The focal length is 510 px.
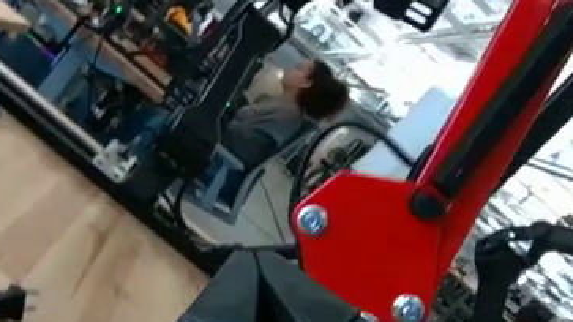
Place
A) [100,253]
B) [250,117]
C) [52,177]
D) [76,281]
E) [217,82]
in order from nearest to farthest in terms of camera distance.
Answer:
1. [76,281]
2. [100,253]
3. [52,177]
4. [217,82]
5. [250,117]

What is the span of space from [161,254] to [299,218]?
56.1cm

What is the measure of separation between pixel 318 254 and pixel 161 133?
59.0 cm

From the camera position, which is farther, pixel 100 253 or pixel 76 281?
pixel 100 253

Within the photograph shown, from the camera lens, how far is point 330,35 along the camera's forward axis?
4.84m

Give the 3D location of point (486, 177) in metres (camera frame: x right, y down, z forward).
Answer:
(0.062, 0.005, 0.171)

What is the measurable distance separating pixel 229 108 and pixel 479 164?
60.7cm

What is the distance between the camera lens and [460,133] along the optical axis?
0.575 feet

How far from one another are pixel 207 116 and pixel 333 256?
0.58m

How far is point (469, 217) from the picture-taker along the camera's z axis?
0.567 feet

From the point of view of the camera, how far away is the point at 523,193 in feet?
16.25

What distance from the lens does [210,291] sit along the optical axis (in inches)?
3.22

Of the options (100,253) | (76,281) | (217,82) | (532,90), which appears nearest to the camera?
(532,90)

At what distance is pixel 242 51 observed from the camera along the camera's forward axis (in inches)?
30.82

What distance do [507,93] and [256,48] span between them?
0.65m

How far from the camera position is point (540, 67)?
16.9cm

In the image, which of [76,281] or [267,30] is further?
[267,30]

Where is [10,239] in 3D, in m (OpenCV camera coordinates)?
(-0.258, 0.072, 0.443)

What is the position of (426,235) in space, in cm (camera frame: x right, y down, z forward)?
(4.5, 2.5, 17.3)

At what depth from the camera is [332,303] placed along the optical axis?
79 millimetres

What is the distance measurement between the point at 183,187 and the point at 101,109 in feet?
6.32

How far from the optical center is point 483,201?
0.17 metres
